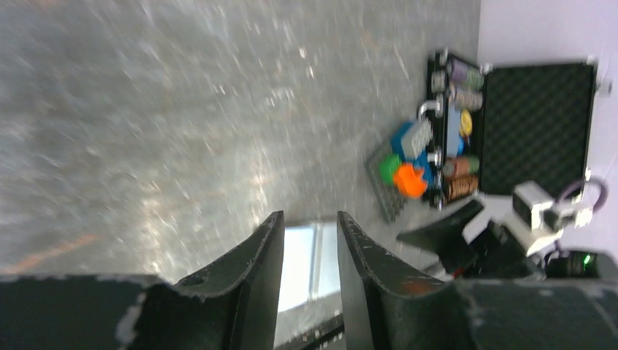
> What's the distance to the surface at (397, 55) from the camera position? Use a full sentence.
Seen from the camera, the surface at (397, 55) lies at a depth of 51.8 centimeters.
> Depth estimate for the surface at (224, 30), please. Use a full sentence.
From the viewpoint of this photo, the surface at (224, 30) is 29.6 centimeters away.
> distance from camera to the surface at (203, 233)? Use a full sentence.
The estimated depth of the surface at (203, 233) from the camera is 29.9 centimeters.
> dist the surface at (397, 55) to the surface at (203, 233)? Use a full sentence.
A straight line from the surface at (397, 55) to the surface at (203, 233) would be 41.3 centimeters long.
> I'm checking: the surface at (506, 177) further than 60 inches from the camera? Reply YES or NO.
NO
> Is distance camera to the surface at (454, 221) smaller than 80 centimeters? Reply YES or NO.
YES
